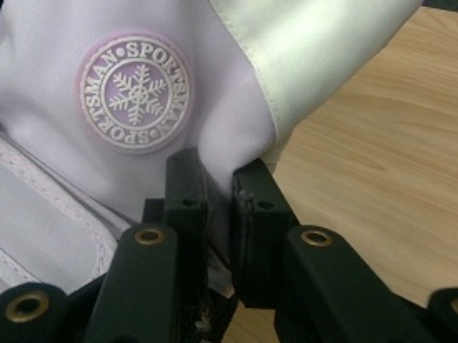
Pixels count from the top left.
From the camera's view, does putting your hand on the left side of the paler panel @ 308,42 and pushing move the paler panel @ 308,42 toward the round rubber badge @ 134,92? Answer: No
If the round rubber badge @ 134,92 should be pushed away from the paler panel @ 308,42, do the fingers go on its right or left side in the camera image? Answer: Right
